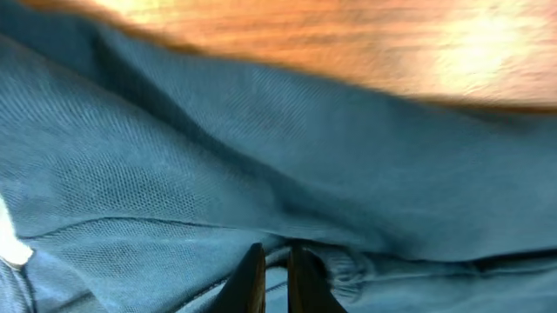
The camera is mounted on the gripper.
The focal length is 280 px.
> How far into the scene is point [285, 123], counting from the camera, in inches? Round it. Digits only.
5
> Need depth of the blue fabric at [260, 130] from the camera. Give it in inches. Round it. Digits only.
5
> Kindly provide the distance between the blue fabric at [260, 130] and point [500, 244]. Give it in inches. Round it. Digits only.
7
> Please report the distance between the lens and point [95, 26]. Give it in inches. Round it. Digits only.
4
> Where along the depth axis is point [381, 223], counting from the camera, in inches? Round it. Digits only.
6
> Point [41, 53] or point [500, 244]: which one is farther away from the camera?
point [500, 244]
